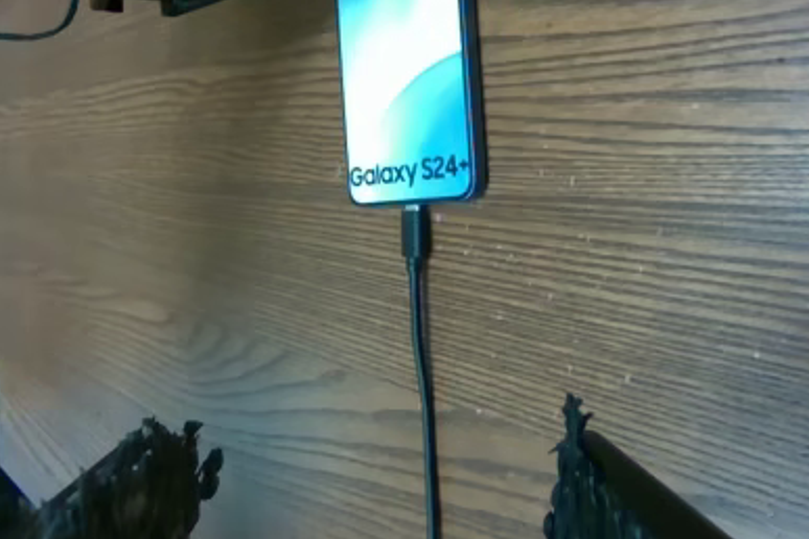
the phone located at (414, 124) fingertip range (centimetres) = 19.9
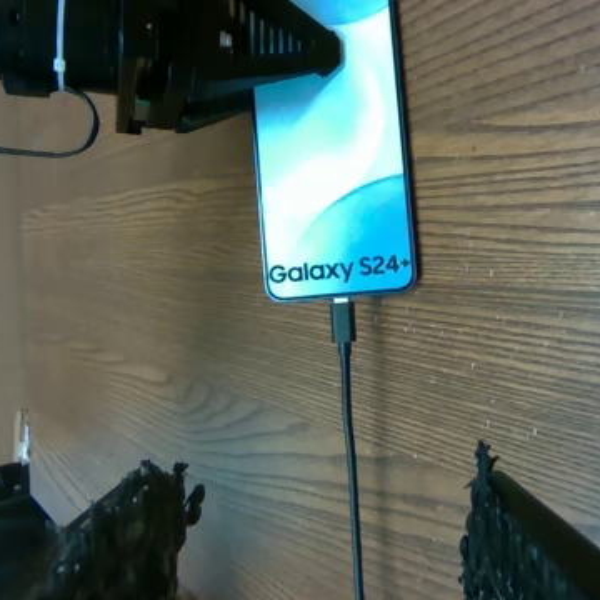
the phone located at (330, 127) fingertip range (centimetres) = 22.2
